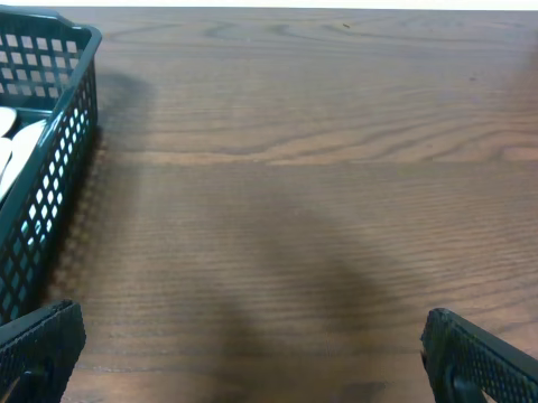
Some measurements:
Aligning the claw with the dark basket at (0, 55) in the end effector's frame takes 21.9 centimetres to the left and 5.6 centimetres up.
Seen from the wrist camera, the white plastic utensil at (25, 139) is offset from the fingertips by 19.6 centimetres to the left.
